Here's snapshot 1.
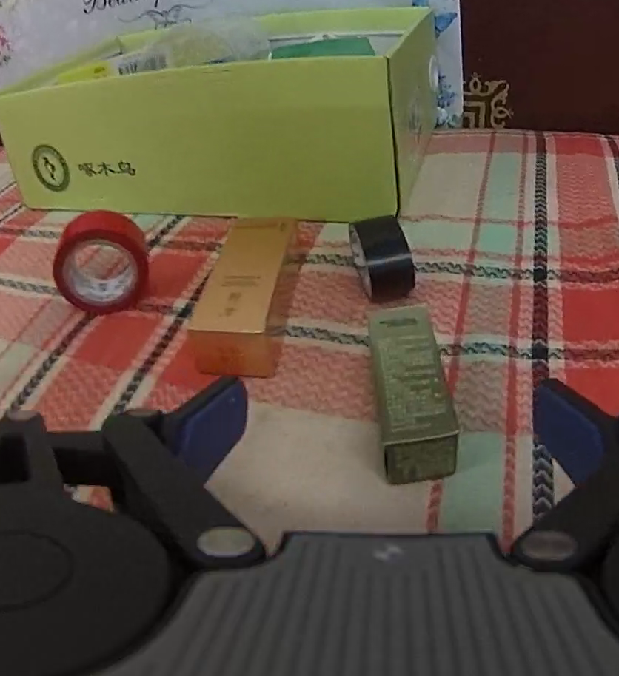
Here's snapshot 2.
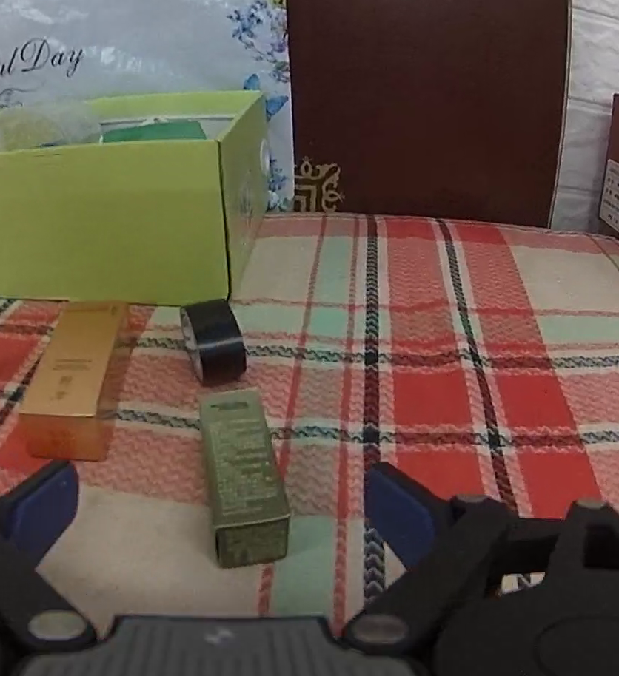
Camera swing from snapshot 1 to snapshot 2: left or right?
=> Right.
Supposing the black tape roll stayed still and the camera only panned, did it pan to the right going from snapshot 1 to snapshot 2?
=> Yes.
